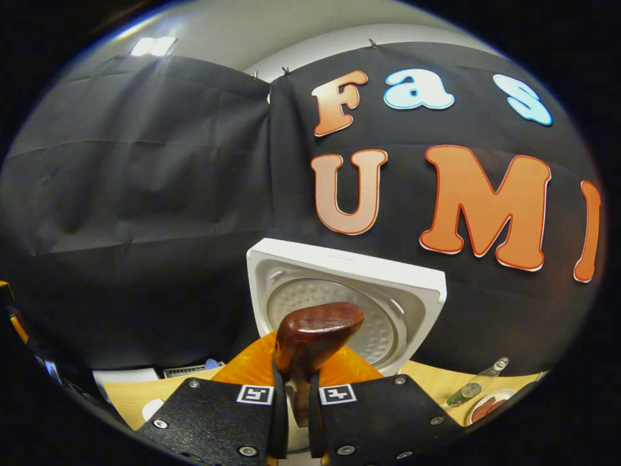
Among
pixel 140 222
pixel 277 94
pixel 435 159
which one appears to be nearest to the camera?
pixel 435 159

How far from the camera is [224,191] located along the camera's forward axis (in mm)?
814

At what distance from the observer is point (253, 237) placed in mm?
964

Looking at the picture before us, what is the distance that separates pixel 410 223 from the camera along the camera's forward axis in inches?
20.69

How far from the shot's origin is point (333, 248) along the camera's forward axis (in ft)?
2.355

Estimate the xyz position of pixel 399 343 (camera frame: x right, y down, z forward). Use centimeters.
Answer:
(9.5, 12.8, 17.2)

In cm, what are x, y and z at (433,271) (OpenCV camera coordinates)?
(11.4, 3.9, 16.6)

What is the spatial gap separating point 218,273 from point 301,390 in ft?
2.906

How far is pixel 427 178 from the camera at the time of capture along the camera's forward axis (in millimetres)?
481

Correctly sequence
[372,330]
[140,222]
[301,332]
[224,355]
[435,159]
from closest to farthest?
[301,332] < [372,330] < [435,159] < [140,222] < [224,355]

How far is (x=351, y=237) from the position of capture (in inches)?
26.15

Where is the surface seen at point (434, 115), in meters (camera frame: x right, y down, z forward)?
(0.364, -0.380, 0.423)

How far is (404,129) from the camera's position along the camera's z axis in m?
0.497

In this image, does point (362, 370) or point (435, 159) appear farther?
point (435, 159)

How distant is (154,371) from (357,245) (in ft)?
3.965

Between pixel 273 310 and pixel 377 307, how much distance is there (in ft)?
0.428

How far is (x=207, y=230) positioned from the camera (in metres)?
0.786

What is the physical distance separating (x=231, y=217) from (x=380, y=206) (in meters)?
0.621

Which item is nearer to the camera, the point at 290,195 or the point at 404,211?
the point at 404,211

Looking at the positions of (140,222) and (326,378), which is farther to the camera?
(140,222)

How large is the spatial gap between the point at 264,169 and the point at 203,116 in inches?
15.89

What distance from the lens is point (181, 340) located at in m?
0.739

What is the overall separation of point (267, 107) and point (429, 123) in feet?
2.568
